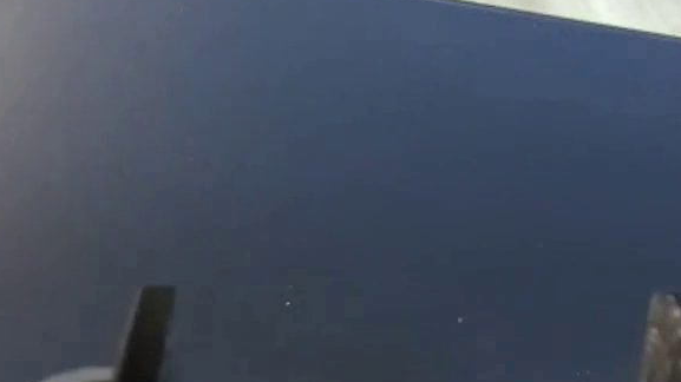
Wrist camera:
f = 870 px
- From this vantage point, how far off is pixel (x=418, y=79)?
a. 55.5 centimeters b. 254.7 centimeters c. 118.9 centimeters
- a.
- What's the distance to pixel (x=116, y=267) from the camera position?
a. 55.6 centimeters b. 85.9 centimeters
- a.
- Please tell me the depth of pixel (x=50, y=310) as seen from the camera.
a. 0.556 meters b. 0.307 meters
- a.
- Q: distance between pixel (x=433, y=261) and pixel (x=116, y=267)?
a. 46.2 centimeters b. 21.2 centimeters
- b.
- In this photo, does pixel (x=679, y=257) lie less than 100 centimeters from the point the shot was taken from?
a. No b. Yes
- b.
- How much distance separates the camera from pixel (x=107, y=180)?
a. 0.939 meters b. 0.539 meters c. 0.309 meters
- b.
